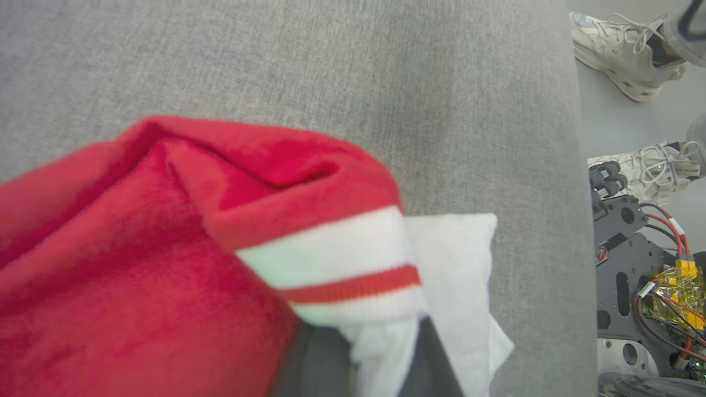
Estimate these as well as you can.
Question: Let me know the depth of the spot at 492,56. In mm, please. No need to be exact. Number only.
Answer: 149

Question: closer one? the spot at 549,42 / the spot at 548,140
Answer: spot at 548,140

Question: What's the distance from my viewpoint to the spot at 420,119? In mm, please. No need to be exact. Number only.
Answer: 126

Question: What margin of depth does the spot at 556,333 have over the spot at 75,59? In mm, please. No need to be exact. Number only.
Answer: 23

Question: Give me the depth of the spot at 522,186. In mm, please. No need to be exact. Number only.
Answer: 133

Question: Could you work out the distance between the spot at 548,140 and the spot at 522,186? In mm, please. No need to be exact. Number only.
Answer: 34

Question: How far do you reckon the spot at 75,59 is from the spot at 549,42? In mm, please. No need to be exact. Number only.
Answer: 247

